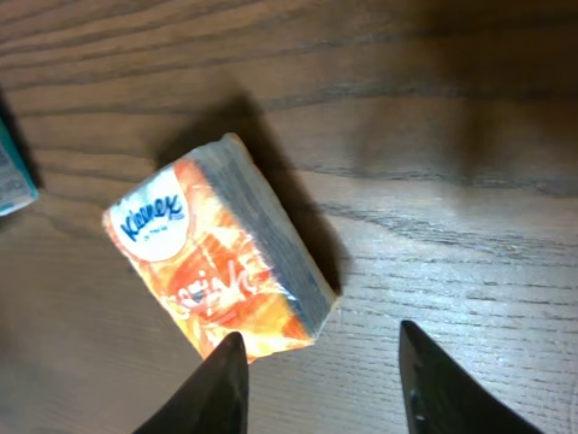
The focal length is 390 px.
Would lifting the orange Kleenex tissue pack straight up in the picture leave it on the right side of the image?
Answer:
no
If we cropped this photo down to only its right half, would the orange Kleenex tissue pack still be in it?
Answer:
no
